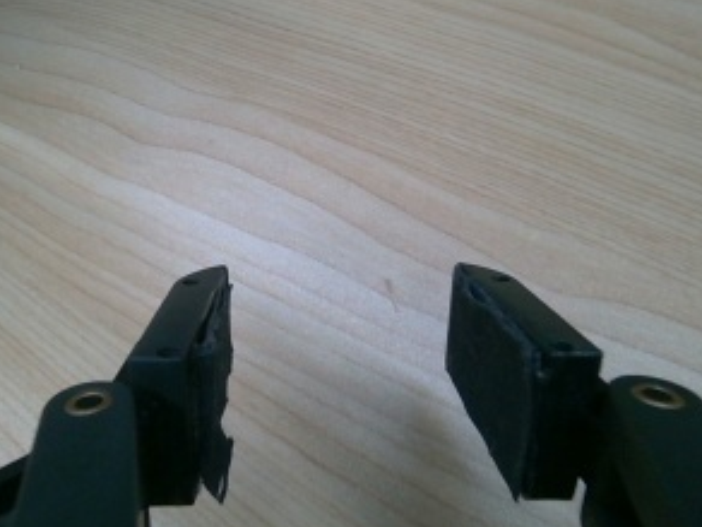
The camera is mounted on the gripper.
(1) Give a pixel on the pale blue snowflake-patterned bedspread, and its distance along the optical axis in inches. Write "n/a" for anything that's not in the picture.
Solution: n/a
(2) Say the depth of the spot at (140, 196).
Solution: Approx. 6.1 inches.
(3) Quick one: depth of the wood-grain table at (390, 126)? Write "n/a" for anything that's not in the picture.
Solution: Approx. 6.7 inches.
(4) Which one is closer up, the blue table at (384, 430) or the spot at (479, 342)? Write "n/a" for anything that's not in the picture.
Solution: n/a
